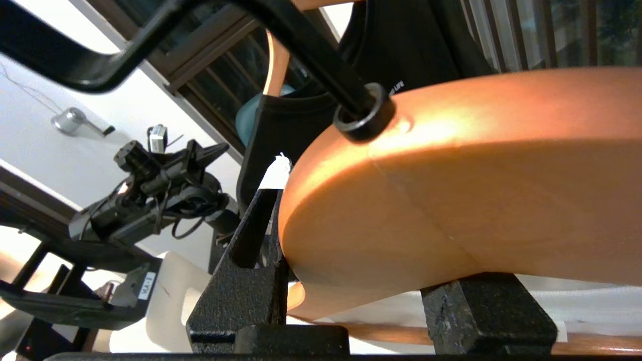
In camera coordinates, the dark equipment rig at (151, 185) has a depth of 0.68m.
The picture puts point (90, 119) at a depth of 1.42m.
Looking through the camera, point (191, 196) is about 0.70m away.
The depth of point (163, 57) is 1.53m.
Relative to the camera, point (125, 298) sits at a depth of 0.41m.
